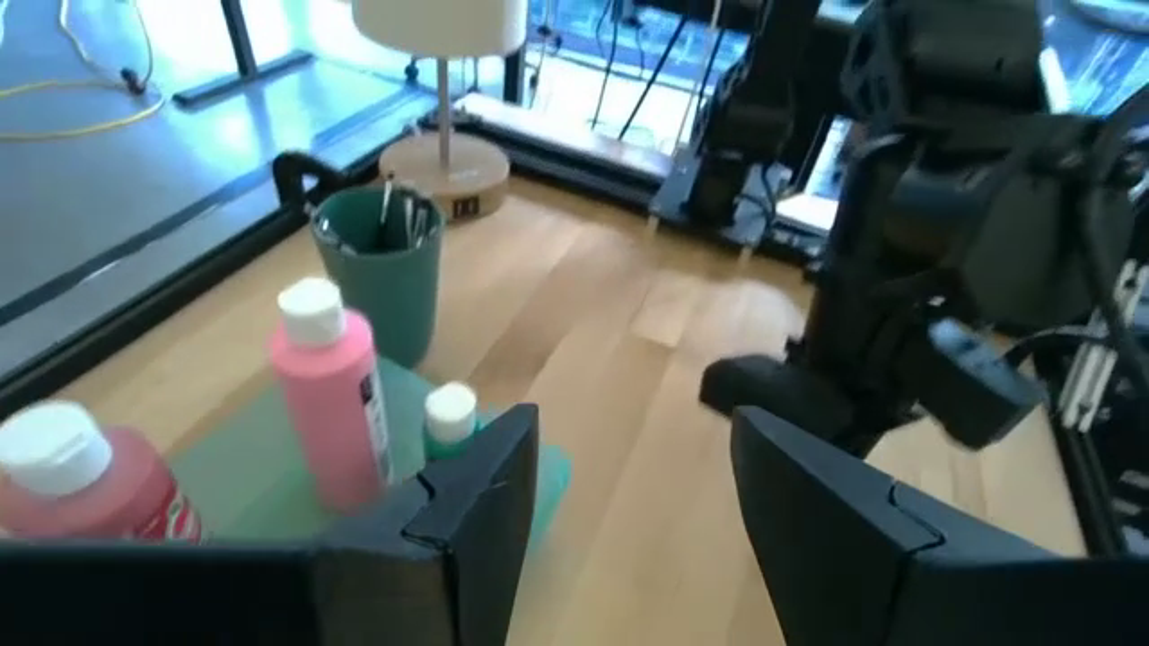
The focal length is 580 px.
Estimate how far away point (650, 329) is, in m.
0.530
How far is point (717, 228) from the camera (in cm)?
63.3
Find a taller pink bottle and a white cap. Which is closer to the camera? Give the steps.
Taller pink bottle: pixel (320, 340), depth ≈ 27.4 cm
White cap: pixel (54, 442), depth ≈ 20.1 cm
Comparison: 20.1 < 27.4
Answer: white cap
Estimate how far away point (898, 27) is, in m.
0.262
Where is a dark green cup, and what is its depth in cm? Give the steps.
Pixel: (385, 279)
Edges: (327, 271), (436, 279)
Apparent size = √((436 - 327)² + (279 - 271)²) = 109 px
Real size ≈ 7.1 cm
Depth = focal length · real size / apparent size = 580 · 7.1 / 109 = 37.8 cm
